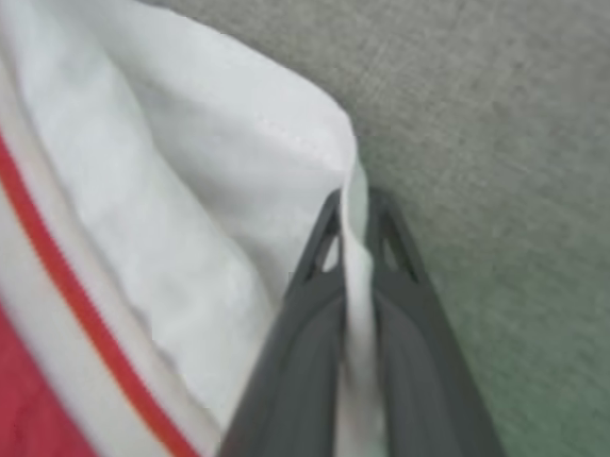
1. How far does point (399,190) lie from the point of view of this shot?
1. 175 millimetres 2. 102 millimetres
2
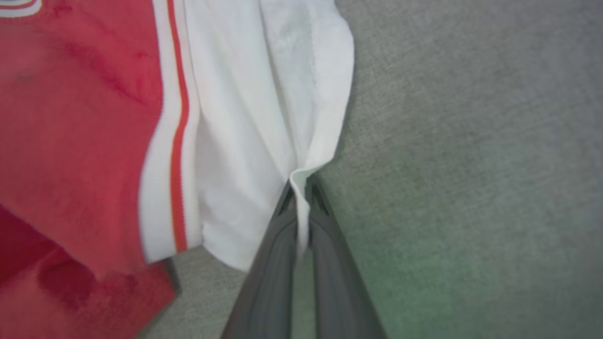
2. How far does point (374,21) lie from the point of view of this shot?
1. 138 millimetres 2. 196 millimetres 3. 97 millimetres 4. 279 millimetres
3
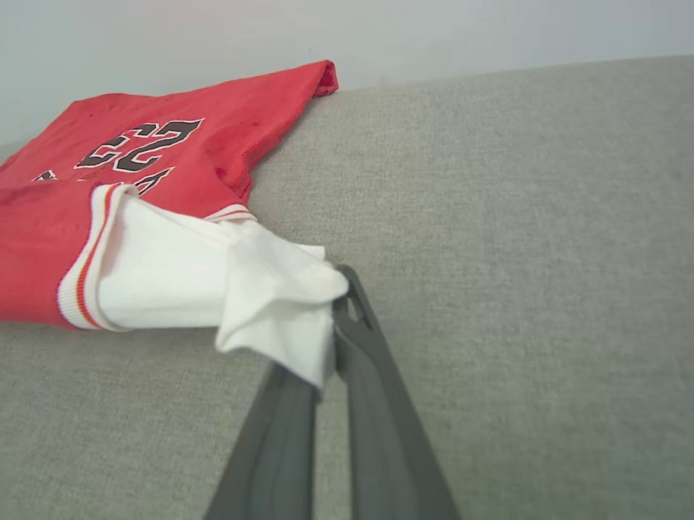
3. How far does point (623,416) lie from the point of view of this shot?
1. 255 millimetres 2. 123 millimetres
2
